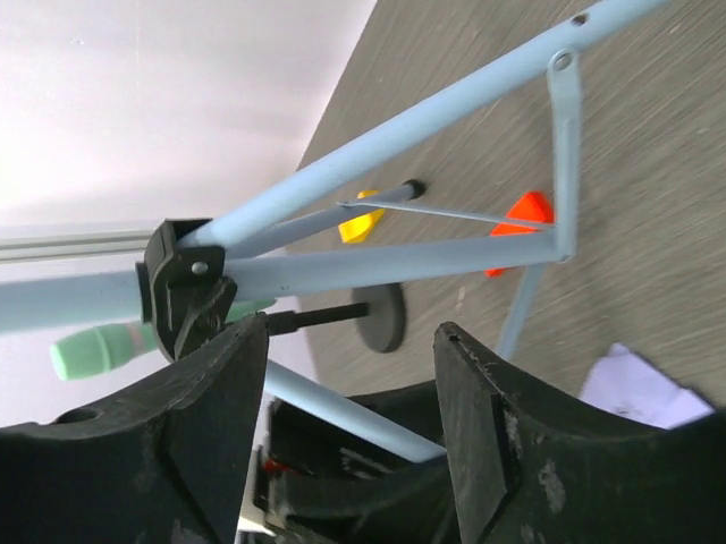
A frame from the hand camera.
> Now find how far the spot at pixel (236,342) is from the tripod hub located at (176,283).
It's about 7.6 cm.
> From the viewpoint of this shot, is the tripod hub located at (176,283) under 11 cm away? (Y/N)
N
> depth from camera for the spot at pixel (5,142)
It's roughly 59.5 cm from the lens.
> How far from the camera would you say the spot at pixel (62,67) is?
52.3 cm, roughly.
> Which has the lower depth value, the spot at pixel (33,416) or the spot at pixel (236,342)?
The spot at pixel (236,342) is in front.
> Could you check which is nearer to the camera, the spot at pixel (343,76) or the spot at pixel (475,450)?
Looks like the spot at pixel (475,450).
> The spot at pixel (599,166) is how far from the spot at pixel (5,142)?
66.3 cm
